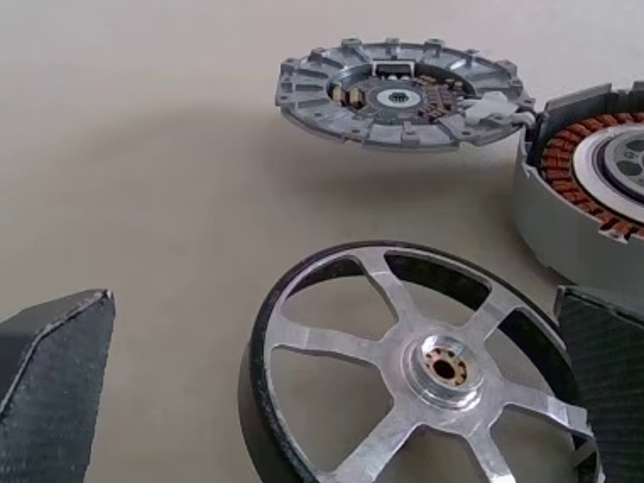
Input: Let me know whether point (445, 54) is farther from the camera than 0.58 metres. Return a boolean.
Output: False
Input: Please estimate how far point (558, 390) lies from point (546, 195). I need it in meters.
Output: I'd say 0.061 metres.
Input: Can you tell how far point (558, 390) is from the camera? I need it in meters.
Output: Estimated at 0.164 metres.
